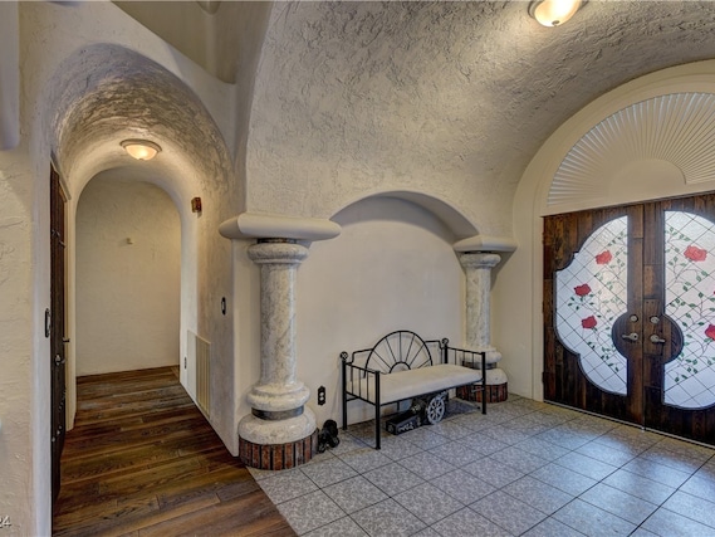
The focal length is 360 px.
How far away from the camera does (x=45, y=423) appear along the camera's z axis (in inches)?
62.4

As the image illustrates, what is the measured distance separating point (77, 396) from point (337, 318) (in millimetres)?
3338

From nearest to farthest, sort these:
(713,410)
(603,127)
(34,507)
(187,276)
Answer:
(34,507) → (713,410) → (603,127) → (187,276)

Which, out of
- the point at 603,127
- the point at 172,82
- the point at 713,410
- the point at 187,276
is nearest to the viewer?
the point at 172,82

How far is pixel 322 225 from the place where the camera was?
274 cm

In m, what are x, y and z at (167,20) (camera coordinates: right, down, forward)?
(-1.29, -1.67, 2.40)

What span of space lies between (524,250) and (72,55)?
4115 millimetres

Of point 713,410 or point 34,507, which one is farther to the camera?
point 713,410

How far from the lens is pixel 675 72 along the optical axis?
10.1 ft

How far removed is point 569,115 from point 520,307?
202 centimetres

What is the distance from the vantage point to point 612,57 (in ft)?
9.79

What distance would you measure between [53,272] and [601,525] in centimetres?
342

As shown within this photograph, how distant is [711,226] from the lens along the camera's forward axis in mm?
2982

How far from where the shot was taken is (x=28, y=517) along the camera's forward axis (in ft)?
4.26

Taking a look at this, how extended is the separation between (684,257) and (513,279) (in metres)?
1.47

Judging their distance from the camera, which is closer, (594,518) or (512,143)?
(594,518)

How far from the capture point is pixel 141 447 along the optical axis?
2.85m

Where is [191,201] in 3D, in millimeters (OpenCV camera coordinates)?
(-1748, -700, 3735)

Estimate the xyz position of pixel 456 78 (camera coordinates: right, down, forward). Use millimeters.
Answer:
(760, -1464, 2836)

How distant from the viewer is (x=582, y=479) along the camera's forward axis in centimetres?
248

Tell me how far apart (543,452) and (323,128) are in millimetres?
2973

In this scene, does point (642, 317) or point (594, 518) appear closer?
point (594, 518)

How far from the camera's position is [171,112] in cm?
260
